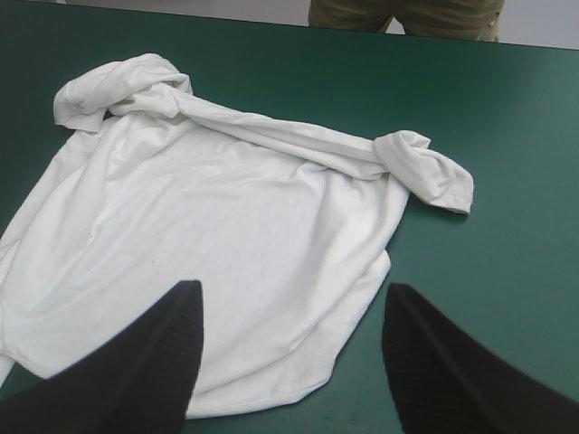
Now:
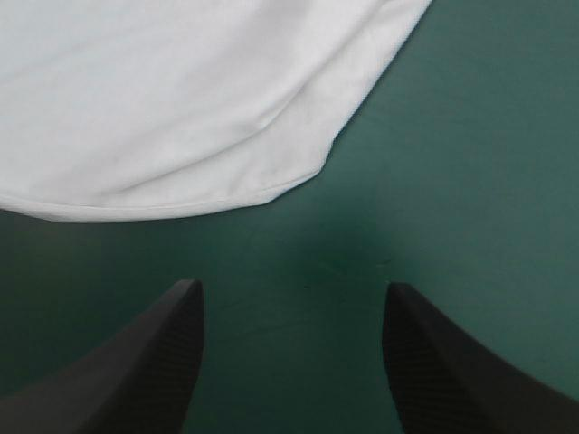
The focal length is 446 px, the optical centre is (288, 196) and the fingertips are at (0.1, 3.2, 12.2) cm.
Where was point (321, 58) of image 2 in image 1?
[326, 308]
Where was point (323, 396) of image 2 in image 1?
out of view
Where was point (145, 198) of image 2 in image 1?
[215, 399]
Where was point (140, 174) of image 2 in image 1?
[214, 381]
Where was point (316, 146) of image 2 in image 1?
[325, 362]
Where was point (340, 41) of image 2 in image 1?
[336, 299]
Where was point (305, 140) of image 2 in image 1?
[318, 358]
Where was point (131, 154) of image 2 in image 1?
[208, 368]
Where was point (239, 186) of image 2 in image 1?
[278, 390]
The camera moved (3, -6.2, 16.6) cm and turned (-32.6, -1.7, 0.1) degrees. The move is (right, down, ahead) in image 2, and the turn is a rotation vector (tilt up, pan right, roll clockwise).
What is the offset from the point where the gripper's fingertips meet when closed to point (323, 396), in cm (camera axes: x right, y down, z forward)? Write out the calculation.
In image 1: out of view, so can't triangulate
Estimated depth ≈ 23.7 cm
Right of the camera = (x - centre x) * depth / focal length = (323 - 288) * 23.7 / 446 = 1.9 cm
Down from the camera = (y - centre y) * depth / focal length = (396 - 196) * 23.7 / 446 = 10.6 cm
Offset = (right, down, depth) - fingertips = (1.9, 10.6, 23.7) - (0.1, 3.2, 12.2) = (1.8, 7.4, 11.5) cm
Between the fingers? no
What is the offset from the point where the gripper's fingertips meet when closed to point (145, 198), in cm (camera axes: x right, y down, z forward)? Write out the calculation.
In image 1: (215, 399)
Lens distortion: small
Corrected for the turn = (215, 399) rotated by (32.6, 1.7, -0.1) degrees = (234, 132)
Parallax in x = 234 - 145 = 89 px
Pixels from centre = 234 - 288 = -54 px
Depth = (focal length * move right - pixels from centre * move ahead) / parallax = (446 * 3 - (-54) * 16.6) / 89 = (1338 - (-896.4)) / 89 = 2234.4 / 89 = 25.1 cm
Right of the camera = (x - centre x) * depth / focal length = (145 - 288) * 25.1 / 446 = -8.0 cm
Down from the camera = (y - centre y) * depth / focal length = (198 - 196) * 25.1 / 446 = 0.1 cm
Offset = (right, down, depth) - fingertips = (-8.0, 0.1, 25.1) - (0.1, 3.2, 12.2) = (-8.1, -3.1, 12.9) cm
Between the fingers? no
